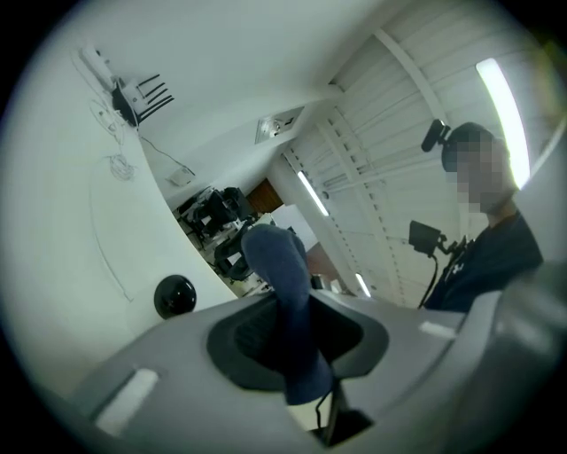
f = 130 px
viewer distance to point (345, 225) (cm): 341
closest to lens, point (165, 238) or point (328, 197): point (165, 238)
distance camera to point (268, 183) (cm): 435
